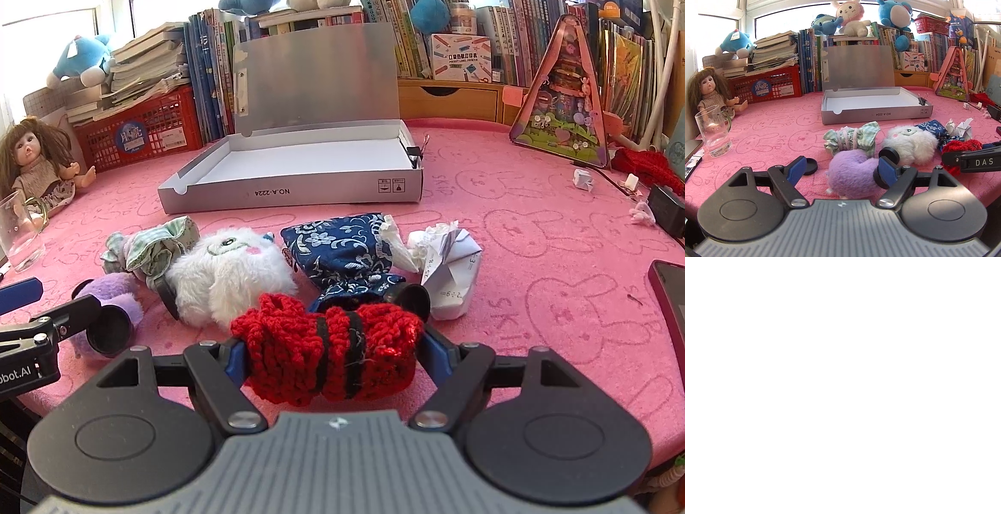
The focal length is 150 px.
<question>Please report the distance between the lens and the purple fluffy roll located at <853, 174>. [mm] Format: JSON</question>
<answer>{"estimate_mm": 162}</answer>
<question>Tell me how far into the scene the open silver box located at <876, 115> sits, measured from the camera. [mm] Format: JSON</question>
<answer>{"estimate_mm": 347}</answer>
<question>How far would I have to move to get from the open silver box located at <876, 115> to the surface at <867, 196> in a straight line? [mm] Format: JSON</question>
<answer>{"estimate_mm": 221}</answer>
